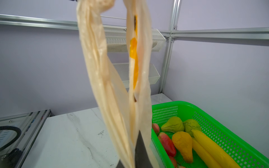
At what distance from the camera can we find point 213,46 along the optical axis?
0.415m

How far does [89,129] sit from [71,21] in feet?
1.434

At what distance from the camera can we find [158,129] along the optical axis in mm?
391

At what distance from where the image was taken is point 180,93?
0.597 meters

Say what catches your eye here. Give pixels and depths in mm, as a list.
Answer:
- green basket (164, 113): 438 mm

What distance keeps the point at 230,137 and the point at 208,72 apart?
0.829 feet

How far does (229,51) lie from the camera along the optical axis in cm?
36.9

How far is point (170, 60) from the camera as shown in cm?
64.9

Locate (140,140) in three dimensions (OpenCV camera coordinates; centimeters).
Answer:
(0.6, 4.1, 7.0)

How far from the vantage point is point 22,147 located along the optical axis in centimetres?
33.9

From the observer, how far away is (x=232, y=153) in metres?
0.300

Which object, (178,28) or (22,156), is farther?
(178,28)

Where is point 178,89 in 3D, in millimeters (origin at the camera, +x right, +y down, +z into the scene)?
(294, 48, 612)

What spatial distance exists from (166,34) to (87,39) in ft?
2.044

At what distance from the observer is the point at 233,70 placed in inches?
14.29

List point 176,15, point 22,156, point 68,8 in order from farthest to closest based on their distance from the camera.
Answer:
1. point 176,15
2. point 68,8
3. point 22,156

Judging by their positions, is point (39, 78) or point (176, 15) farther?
point (176, 15)

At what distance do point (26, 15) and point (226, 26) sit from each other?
76.8cm
